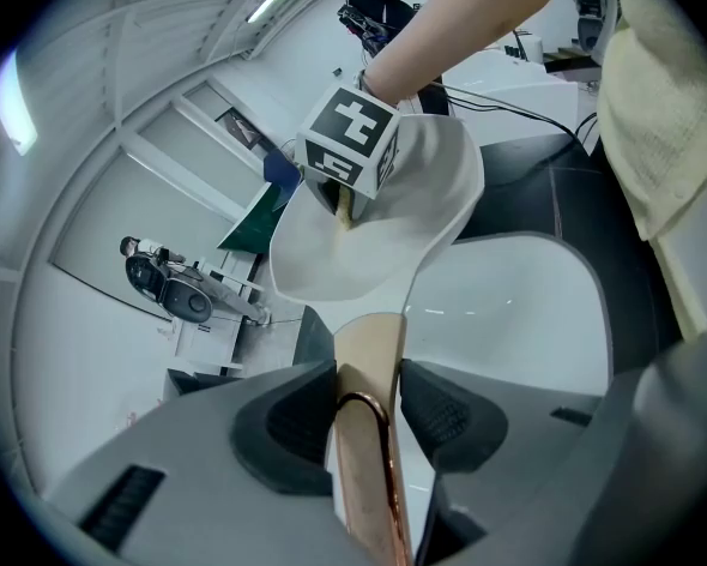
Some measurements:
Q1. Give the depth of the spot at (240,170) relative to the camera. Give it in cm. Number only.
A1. 234.0

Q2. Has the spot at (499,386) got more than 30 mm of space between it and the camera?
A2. yes

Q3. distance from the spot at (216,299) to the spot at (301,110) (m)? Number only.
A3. 3.178

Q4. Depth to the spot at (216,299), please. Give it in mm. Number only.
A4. 1732

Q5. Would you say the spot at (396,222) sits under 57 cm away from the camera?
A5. yes

